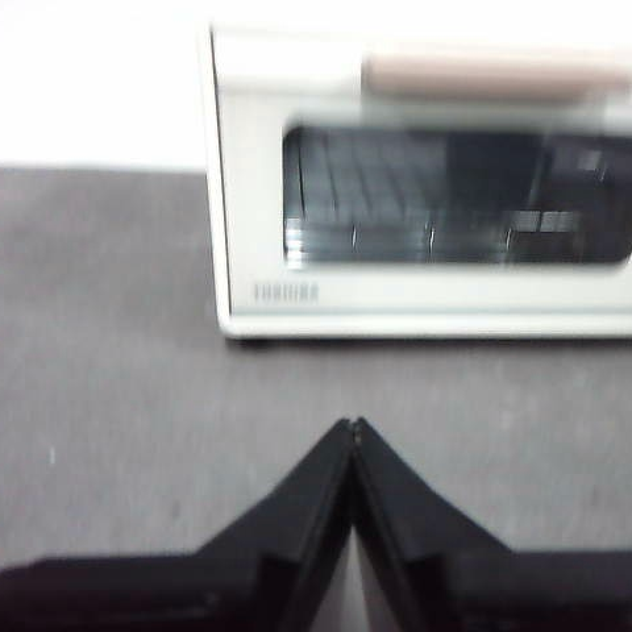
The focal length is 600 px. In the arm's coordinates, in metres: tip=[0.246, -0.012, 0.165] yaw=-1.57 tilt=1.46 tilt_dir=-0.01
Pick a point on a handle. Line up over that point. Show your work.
Handle: pixel (389, 73)
Spot straight below the gripper: below the image
Offset right in the image ~ 0.015 m
Offset up in the image ~ 0.233 m
Image right, in the arm's axes = (cos(yaw), sin(yaw)) = (cos(-1.57), sin(-1.57)) = (0.001, -1.000)
Image up, in the arm's axes = (-sin(yaw), cos(yaw)) = (1.000, 0.001)
Move = offset right * image right + offset up * image up = 0.015 * (0.001, -1.000) + 0.233 * (1.000, 0.001) = (0.233, -0.015) m
New position = tip + move = (0.246, -0.012) + (0.233, -0.015) = (0.479, -0.027) m
Length of the move = sqrt(0.233**2 + (-0.015)**2) = 0.233 m
Already lined up (within 0.02 m)? 0.233 >= 0.02, so no
